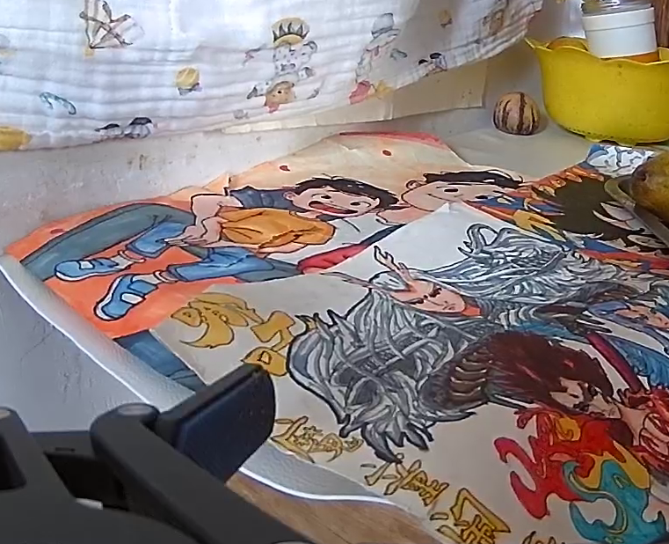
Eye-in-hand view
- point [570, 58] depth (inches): 24.0
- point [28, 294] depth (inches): 12.4
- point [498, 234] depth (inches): 15.2
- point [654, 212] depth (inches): 16.2
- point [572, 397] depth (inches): 8.5
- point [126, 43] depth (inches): 13.1
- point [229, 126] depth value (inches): 16.9
